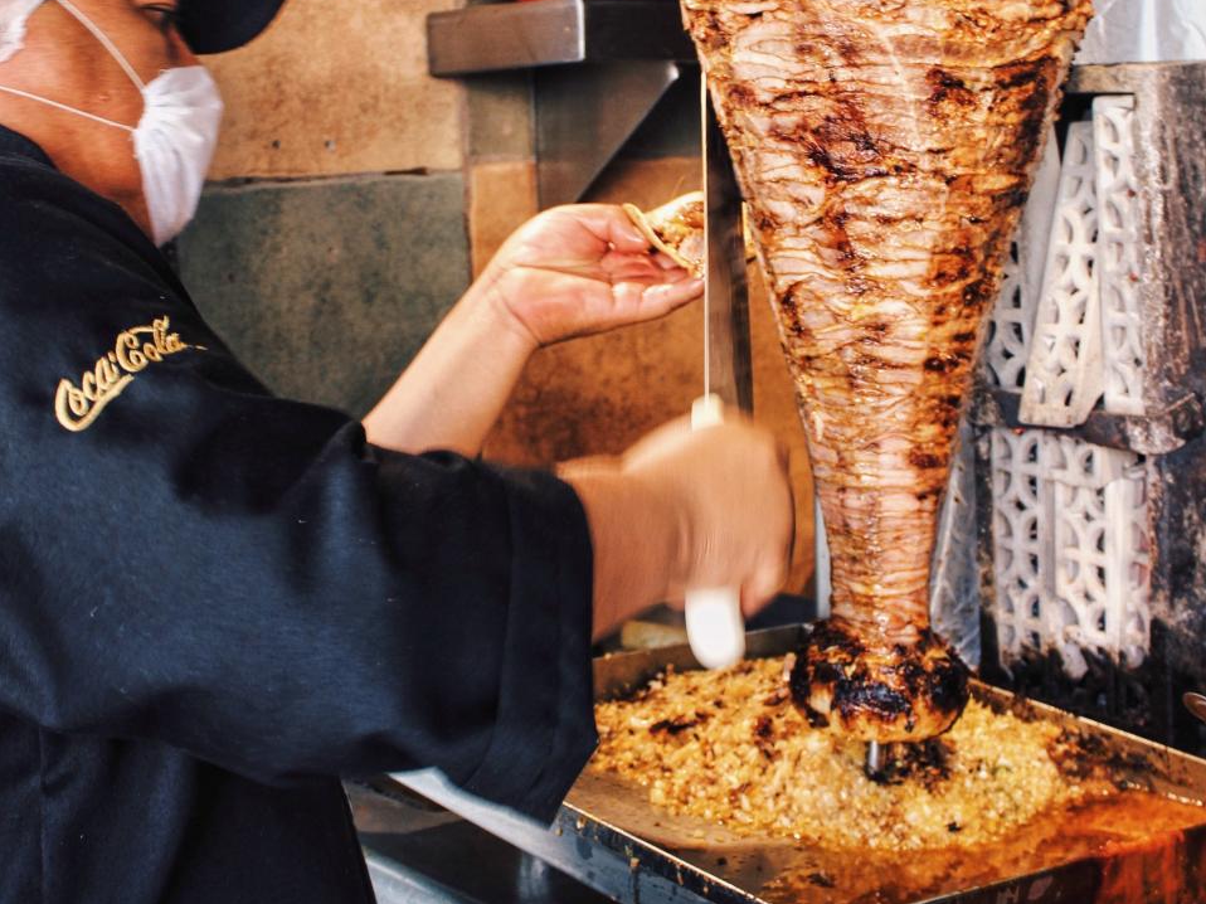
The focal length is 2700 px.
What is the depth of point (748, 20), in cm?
179.0
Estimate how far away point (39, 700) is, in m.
1.406
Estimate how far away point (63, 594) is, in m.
1.393
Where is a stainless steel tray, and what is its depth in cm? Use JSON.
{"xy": [740, 870], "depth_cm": 184.2}
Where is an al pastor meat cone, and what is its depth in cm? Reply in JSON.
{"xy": [885, 156], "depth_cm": 178.7}
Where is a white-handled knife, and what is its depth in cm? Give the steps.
Pixel: (719, 370)
Edge pixels: (705, 79), (719, 665)
Size in pixels = √((719 − 705)² + (665 − 79)²) = 586 px
Actual size ≈ 42.7 cm
Depth = focal length × actual size / size in pixels = 2700 × 42.7 / 586 = 196.7 cm
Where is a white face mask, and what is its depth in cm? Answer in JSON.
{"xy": [156, 131], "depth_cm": 171.3}
